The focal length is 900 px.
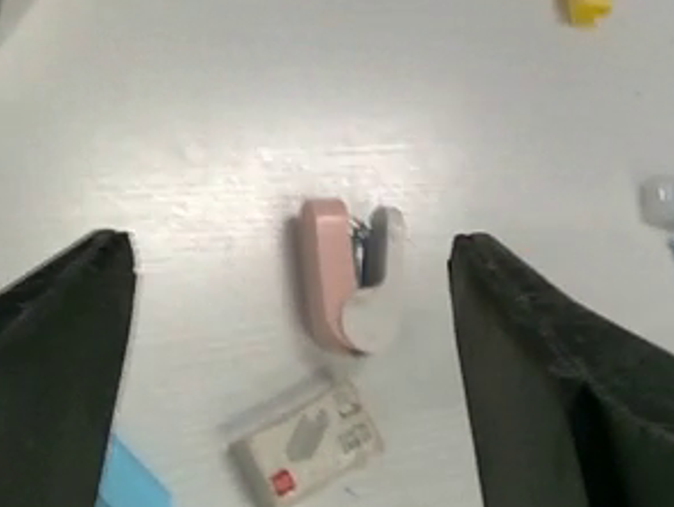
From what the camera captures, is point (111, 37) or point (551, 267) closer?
point (111, 37)

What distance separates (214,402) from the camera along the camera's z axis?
364 mm

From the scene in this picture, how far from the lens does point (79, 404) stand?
4.70 inches

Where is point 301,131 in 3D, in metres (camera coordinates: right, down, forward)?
(-0.016, -0.055, 0.404)

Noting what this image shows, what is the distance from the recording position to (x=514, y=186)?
0.440 m

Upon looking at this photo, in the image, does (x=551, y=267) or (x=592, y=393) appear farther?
(x=551, y=267)

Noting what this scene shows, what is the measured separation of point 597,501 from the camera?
72 millimetres

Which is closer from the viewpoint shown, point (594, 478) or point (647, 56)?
point (594, 478)

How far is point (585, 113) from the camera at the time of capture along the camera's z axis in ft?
1.532

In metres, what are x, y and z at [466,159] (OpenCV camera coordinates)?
(0.062, -0.046, 0.433)

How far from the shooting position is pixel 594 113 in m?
0.469

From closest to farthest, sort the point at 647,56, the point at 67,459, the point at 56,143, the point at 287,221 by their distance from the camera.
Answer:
the point at 67,459, the point at 56,143, the point at 287,221, the point at 647,56

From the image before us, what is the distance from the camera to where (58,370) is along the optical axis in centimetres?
11.0

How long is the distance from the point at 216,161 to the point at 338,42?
0.088 meters

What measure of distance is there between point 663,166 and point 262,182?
22.5 centimetres

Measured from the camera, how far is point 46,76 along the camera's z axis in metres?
0.366

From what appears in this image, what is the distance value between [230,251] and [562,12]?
0.764 ft

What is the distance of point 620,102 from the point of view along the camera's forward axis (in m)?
0.477

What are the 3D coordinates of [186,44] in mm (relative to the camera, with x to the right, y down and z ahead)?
(-67, -93, 392)

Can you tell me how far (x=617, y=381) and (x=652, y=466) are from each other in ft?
0.085

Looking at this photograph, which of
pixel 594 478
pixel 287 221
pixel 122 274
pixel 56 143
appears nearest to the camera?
pixel 594 478

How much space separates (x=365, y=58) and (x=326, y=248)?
108mm

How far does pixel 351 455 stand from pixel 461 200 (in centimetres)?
13.3
